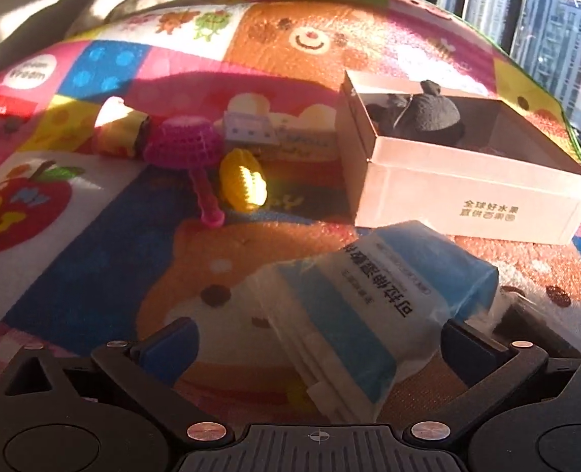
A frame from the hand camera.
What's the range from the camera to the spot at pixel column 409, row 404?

0.158 m

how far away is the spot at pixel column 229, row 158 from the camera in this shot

0.281 m

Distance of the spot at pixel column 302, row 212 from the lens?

0.282 m

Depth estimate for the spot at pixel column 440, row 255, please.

0.166 m

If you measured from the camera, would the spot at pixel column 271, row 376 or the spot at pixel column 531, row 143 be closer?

the spot at pixel column 271, row 376

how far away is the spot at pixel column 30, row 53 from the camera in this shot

0.775 m

